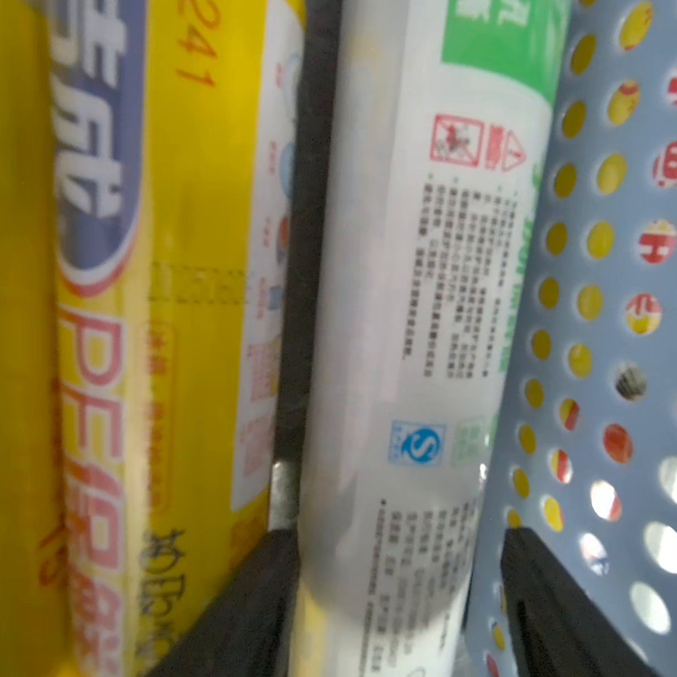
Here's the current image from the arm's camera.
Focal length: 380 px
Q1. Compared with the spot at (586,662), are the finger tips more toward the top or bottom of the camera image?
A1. top

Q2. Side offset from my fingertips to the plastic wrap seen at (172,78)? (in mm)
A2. 33 millimetres to the left

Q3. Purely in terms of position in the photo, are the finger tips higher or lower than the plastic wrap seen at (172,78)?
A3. lower

